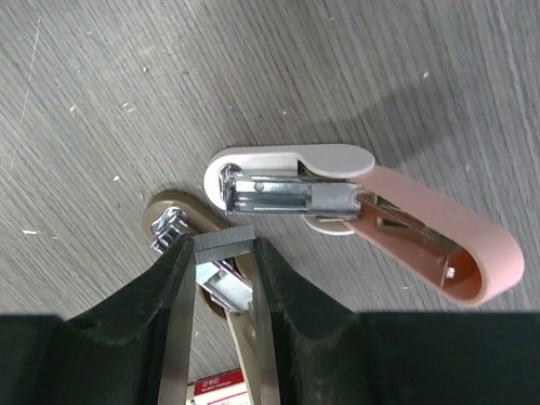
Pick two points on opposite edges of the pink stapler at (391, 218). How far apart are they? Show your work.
Physical span ≈ 10.7 cm
Edge pixels: (222, 152), (522, 270)
Apparent span = √((522 - 222)² + (270 - 152)²) = 322 px
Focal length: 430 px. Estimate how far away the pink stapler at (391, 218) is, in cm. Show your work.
Distance = focal length · physical span / apparent span = 430 · 10.7 / 322 = 14.3 cm
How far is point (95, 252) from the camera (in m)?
0.21
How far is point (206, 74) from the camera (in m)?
0.16
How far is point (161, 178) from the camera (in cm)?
18.6
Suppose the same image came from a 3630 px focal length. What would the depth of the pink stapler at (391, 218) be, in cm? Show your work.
Distance = focal length · physical span / apparent span = 3630 · 10.7 / 322 = 120.6 cm
